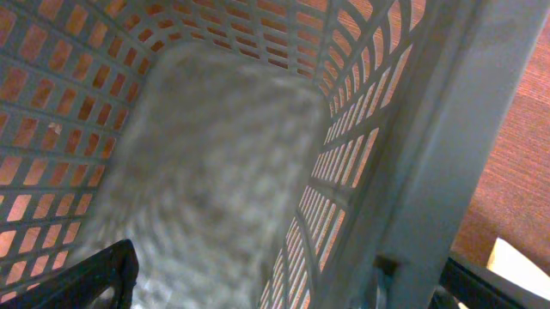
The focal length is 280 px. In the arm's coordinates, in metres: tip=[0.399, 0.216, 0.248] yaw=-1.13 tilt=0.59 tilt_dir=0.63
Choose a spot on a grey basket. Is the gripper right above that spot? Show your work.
Grey basket: pixel (407, 121)
Spot straight below the gripper: (298, 211)
Error right in the picture ≈ 0.039 m
Error up in the picture ≈ 0.040 m
Picture right, in the arm's axes = (cos(yaw), sin(yaw)) = (cos(-1.13), sin(-1.13)) = (0.427, -0.904)
Picture up, in the arm's axes = (-sin(yaw), cos(yaw)) = (0.904, 0.427)
Move = error right * picture right + error up * picture up = 0.039 * (0.427, -0.904) + 0.040 * (0.904, 0.427) = (0.053, -0.018) m
New position = tip + move = (0.399, 0.216) + (0.053, -0.018) = (0.452, 0.198) m
Distance to move = sqrt(0.053^2 + (-0.018)^2) = 0.056 m
Lined up (within 0.02 m)? 0.056 >= 0.02, so no
